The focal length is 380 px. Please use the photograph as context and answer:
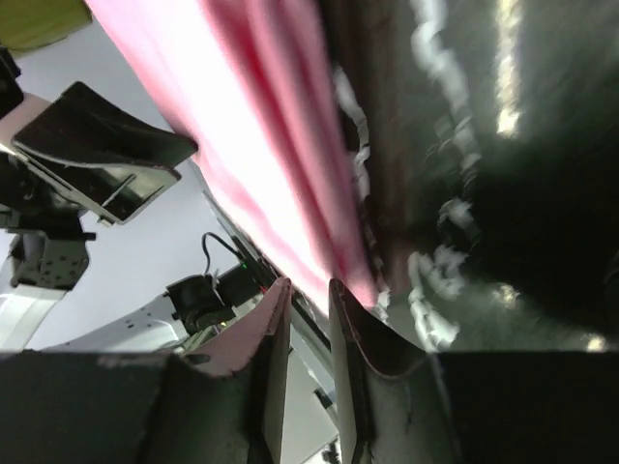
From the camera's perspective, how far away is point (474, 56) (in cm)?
6.3

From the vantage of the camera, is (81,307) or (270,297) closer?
(270,297)

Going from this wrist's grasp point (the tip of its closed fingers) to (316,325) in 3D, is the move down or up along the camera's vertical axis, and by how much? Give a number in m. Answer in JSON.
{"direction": "down", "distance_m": 0.083}

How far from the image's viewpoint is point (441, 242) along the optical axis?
0.338 feet

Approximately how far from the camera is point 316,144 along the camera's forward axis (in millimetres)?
108

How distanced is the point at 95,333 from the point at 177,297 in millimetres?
127

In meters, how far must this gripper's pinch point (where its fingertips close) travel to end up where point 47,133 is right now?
0.272

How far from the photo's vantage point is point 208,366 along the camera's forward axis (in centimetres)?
6.5

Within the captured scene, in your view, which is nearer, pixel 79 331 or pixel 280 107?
pixel 280 107

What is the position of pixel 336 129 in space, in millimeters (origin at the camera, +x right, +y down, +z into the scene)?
(7, -31, 110)

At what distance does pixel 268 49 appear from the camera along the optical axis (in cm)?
9.3

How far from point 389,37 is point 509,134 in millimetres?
32

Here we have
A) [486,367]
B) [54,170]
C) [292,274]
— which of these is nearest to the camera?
[486,367]

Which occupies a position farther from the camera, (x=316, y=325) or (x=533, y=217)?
(x=316, y=325)

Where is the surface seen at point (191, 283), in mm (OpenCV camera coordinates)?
(-197, 77, 614)

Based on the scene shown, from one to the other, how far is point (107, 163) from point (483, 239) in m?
0.283

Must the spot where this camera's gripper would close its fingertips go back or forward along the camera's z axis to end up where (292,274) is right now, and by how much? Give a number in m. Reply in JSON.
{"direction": "forward", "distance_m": 0.048}

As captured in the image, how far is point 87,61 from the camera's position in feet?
2.147

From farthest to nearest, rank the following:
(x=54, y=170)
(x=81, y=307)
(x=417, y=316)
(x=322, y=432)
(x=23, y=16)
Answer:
(x=322, y=432) > (x=81, y=307) > (x=23, y=16) > (x=54, y=170) > (x=417, y=316)

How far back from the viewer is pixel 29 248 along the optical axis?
38.5 centimetres

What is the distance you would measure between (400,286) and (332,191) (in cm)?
5.1

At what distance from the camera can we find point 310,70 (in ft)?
0.318

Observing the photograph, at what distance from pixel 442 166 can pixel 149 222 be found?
859 millimetres

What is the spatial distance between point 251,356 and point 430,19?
0.072 m

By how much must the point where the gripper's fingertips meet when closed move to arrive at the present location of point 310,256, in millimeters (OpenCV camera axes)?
(1, -11, 0)

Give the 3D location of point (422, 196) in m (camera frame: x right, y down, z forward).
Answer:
(0.029, -0.010, 0.099)

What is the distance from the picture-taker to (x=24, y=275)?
387 millimetres
